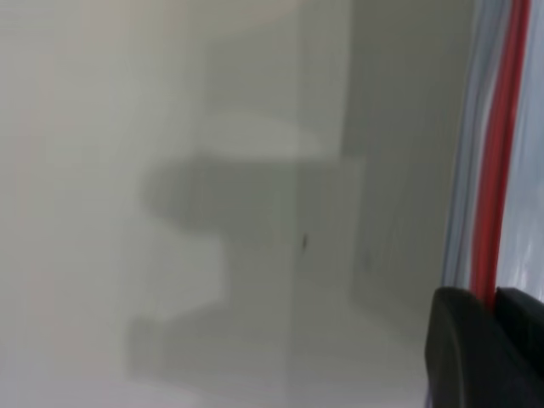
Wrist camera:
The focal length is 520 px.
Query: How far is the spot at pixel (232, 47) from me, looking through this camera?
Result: 22.9 cm
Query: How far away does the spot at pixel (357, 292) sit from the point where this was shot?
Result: 23.6 cm
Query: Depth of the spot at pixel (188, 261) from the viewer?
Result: 22.9 cm
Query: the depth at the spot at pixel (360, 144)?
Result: 23.4 cm
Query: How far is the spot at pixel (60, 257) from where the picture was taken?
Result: 22.5 cm
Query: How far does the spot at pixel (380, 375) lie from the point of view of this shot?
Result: 23.8 cm
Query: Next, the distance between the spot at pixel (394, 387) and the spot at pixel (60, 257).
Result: 15.9 cm
